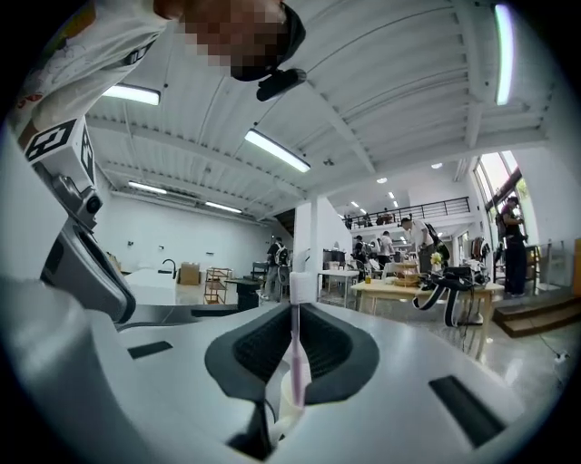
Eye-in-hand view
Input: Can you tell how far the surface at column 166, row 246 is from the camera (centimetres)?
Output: 379.8 cm
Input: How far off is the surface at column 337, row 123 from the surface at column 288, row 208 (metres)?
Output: 2.995 m
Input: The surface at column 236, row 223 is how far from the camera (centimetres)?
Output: 518.3 cm
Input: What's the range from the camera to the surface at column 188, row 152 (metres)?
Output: 1.979 m
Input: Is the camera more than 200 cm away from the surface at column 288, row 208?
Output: yes
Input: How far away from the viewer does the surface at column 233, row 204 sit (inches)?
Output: 171.8 in
